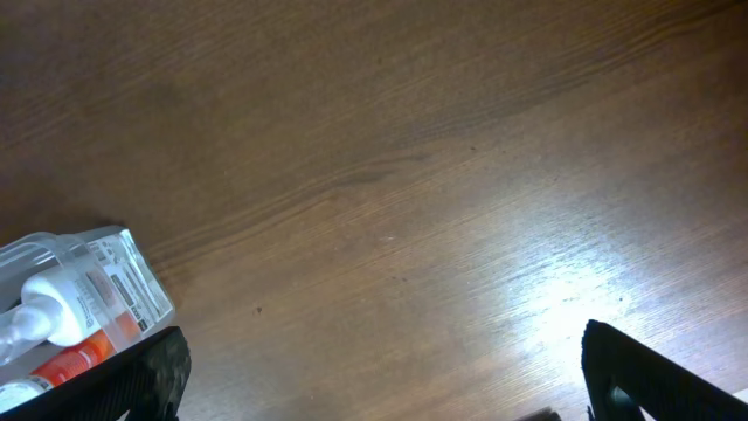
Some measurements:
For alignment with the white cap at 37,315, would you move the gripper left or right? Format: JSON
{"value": "left"}
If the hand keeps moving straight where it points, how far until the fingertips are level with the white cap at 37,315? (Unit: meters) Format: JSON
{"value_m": 0.143}
